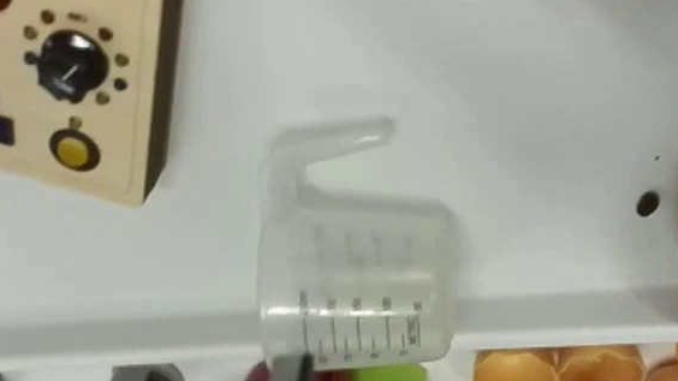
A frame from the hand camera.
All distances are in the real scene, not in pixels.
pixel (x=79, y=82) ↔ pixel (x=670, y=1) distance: 24 centimetres.
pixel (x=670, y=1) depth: 35 centimetres.
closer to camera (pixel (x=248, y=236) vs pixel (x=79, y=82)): Pixel (x=79, y=82).
